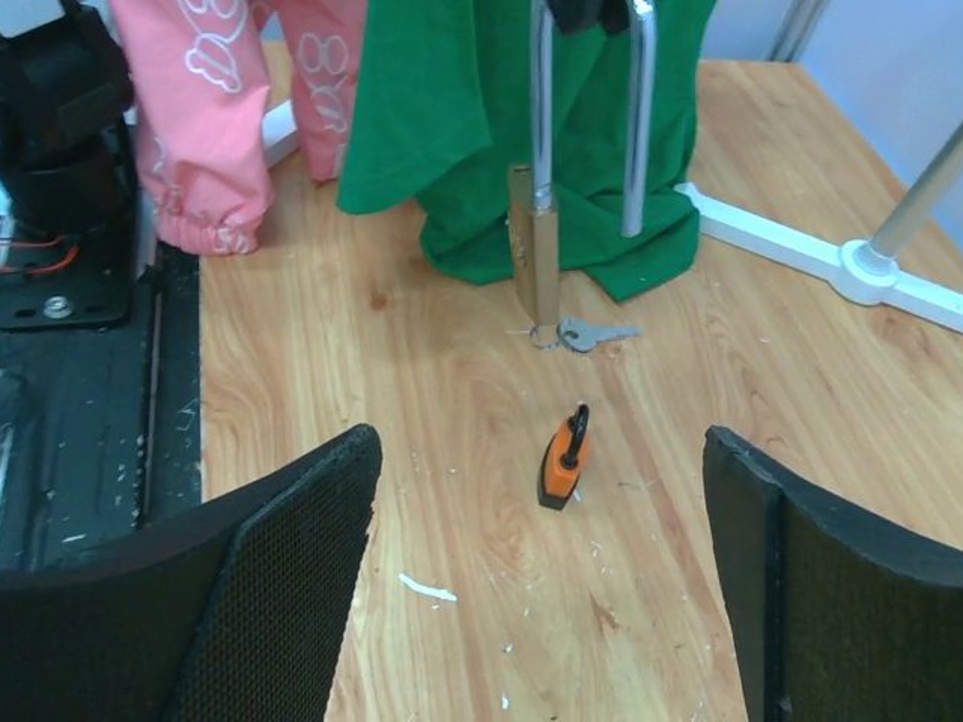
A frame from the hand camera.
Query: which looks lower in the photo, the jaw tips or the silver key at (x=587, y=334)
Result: The jaw tips
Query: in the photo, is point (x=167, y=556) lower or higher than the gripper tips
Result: Lower
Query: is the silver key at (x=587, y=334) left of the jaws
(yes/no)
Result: No
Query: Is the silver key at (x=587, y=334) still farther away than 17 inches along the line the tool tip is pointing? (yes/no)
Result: No
